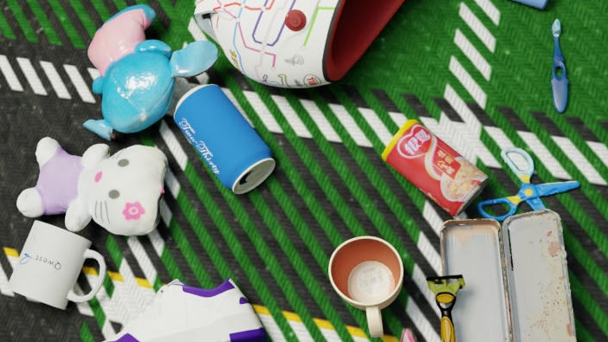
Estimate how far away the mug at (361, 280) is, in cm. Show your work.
Endpoints: (372, 236), (372, 337)
Physical span: about 12.3 cm
Span in the image = 337 - 236 = 101 px
Focal length: about 790 px
Distance from the camera = focal length * physical span / span in the image = 790 * 12.3 / 101 = 96.2 cm
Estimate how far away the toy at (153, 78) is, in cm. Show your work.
Endpoints: (204, 40), (108, 140)
Physical span: about 19.6 cm
Span in the image = sqrt((204 - 108)^2 + (140 - 40)^2) = 139 px
Distance from the camera = focal length * physical span / span in the image = 790 * 19.6 / 139 = 111.4 cm
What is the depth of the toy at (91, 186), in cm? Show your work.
Endpoints: (17, 197), (158, 210)
Physical span: about 19.5 cm
Span in the image = sqrt((158 - 17)^2 + (210 - 197)^2) = 142 px
Distance from the camera = focal length * physical span / span in the image = 790 * 19.5 / 142 = 108.5 cm
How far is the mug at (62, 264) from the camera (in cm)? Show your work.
Endpoints: (19, 254), (102, 284)
Physical span: about 11.9 cm
Span in the image = sqrt((102 - 19)^2 + (284 - 254)^2) = 88 px
Distance from the camera = focal length * physical span / span in the image = 790 * 11.9 / 88 = 106.8 cm
